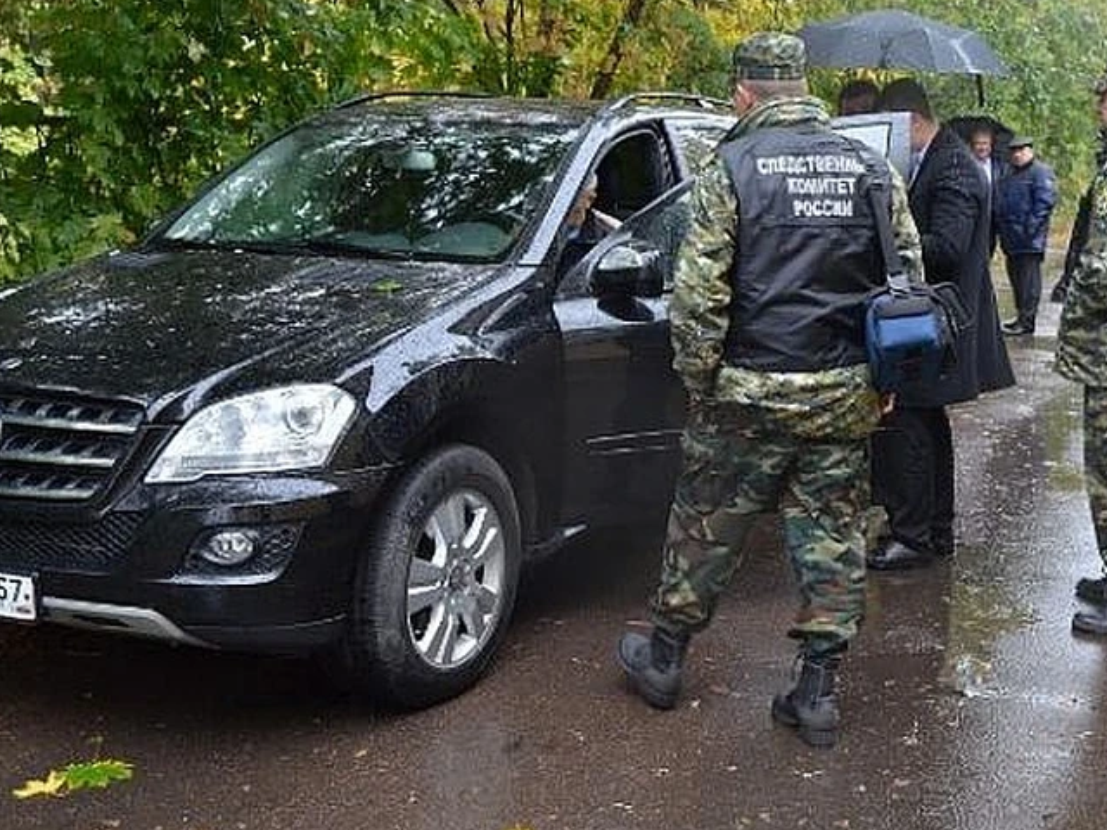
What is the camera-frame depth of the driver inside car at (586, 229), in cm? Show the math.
Edge pixels: (596, 173), (563, 274)
Real size across the view ≈ 37.0 cm
Apparent size = √((596 - 563)² + (274 - 173)²) = 106 px
Focal length ≈ 1580 px
Distance from the camera = focal length · real size / apparent size = 1580 · 37.0 / 106 = 551.5 cm
